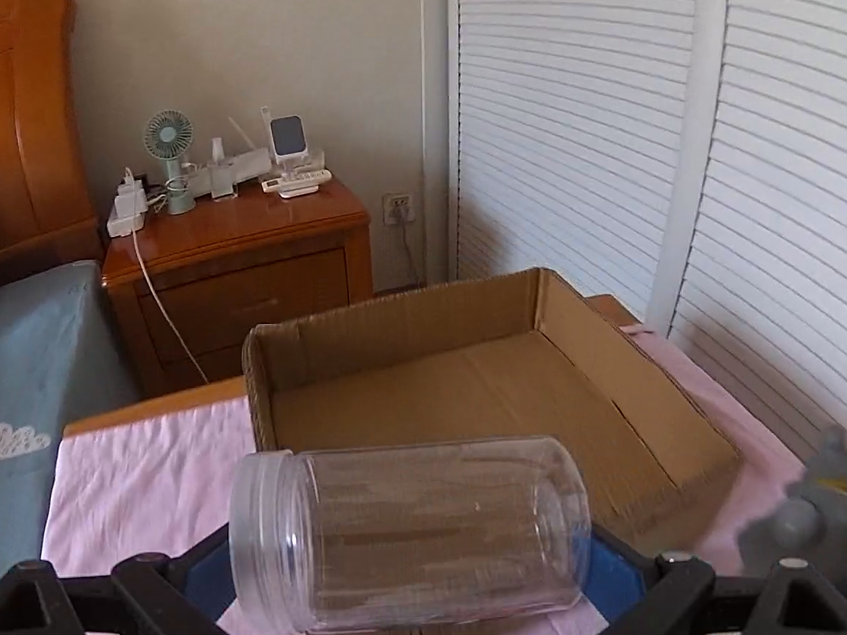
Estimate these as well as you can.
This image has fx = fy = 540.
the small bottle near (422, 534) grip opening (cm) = 4.3
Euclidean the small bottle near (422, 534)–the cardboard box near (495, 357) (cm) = 34.0
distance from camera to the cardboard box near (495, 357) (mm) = 447
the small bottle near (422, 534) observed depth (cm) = 11.9
